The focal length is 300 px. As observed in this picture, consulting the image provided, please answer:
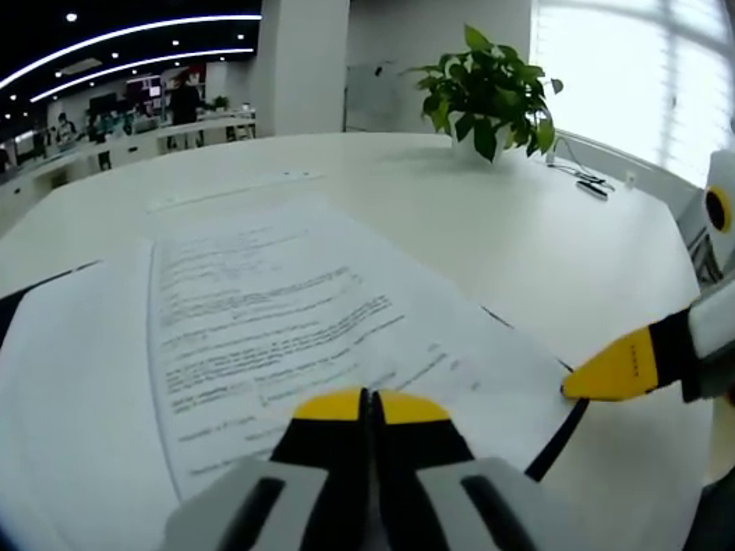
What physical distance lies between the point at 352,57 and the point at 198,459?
3975 mm

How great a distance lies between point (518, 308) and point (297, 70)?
2786mm

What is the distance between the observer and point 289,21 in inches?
70.46

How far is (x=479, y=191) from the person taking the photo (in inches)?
17.41

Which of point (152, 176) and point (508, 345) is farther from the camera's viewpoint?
point (152, 176)

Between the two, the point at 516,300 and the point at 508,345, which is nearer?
the point at 508,345

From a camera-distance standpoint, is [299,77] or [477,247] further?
[299,77]

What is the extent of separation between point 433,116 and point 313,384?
2.495 ft

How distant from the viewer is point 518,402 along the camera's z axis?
0.373ft

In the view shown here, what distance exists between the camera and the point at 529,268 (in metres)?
0.24

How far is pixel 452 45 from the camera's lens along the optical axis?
1977 millimetres

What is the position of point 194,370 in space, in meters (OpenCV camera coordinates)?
(-0.085, 0.048, 0.121)

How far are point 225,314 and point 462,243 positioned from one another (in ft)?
0.72

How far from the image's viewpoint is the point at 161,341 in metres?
0.13

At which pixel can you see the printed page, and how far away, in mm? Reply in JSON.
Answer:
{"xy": [282, 311], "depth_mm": 165}

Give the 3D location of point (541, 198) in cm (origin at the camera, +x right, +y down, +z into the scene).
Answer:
(32.1, -13.7, 45.9)

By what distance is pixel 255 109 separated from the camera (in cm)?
250.8

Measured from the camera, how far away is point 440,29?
1995 mm
